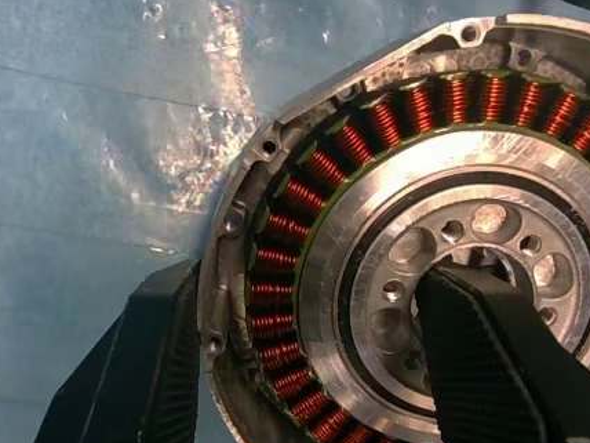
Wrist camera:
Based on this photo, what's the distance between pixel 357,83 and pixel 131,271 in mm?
61
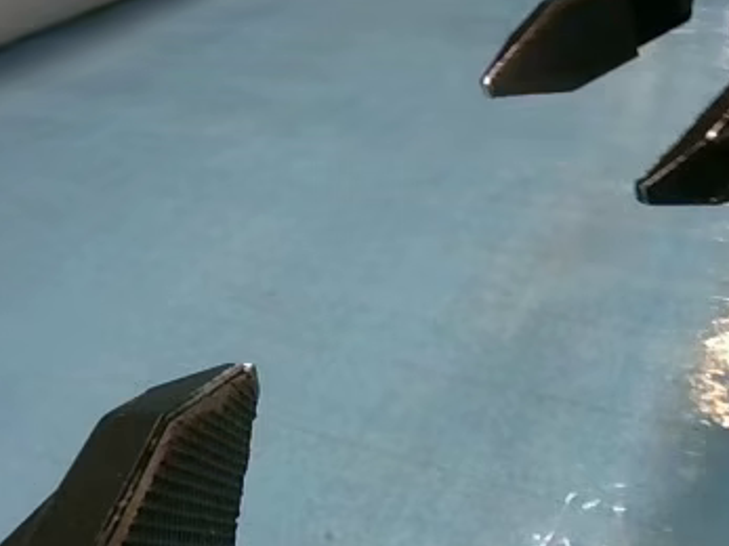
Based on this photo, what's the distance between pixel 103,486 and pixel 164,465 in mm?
6
